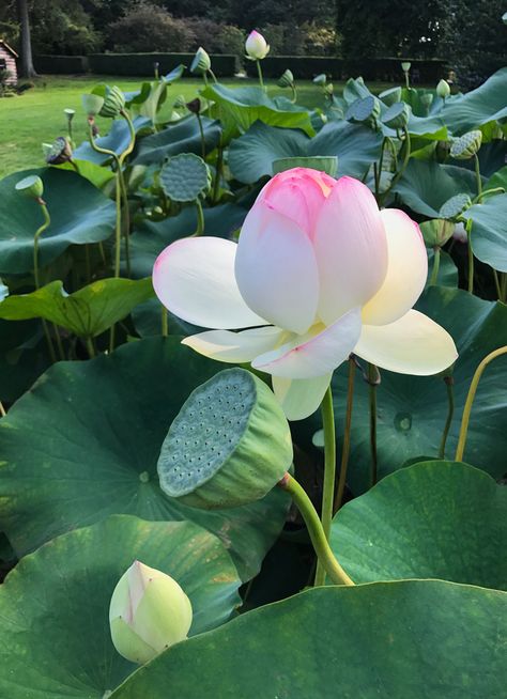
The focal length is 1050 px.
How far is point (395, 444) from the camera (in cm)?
126.9
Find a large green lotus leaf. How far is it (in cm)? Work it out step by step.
Pixel: (298, 144)
Edge pixels: (229, 154), (381, 143)
Size in pixels = √((381 - 229)² + (154 - 143)²) = 152 px
Physical size ≈ 28.2 cm
Depth = focal length × physical size / size in pixels = 1050 × 28.2 / 152 = 194.8 cm
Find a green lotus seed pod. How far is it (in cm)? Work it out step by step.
Pixel: (226, 444)
Edge pixels: (184, 502), (266, 386)
Size in pixels = √((266 - 184)² + (502 - 386)²) = 142 px
Physical size ≈ 9.4 cm
Depth = focal length × physical size / size in pixels = 1050 × 9.4 / 142 = 69.5 cm
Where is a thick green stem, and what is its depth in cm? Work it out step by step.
Pixel: (326, 471)
Edge pixels: (322, 583), (328, 386)
Size in pixels = √((328 - 322)² + (583 - 386)²) = 197 px
Physical size ≈ 15.0 cm
Depth = focal length × physical size / size in pixels = 1050 × 15.0 / 197 = 79.9 cm
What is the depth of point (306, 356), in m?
0.71
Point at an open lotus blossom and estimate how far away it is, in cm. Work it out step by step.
Pixel: (307, 288)
Edge pixels: (153, 275), (450, 337)
Size in pixels = √((450 - 153)² + (337 - 275)²) = 303 px
Physical size ≈ 21.7 cm
Depth = focal length × physical size / size in pixels = 1050 × 21.7 / 303 = 75.2 cm
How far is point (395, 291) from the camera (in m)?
0.76
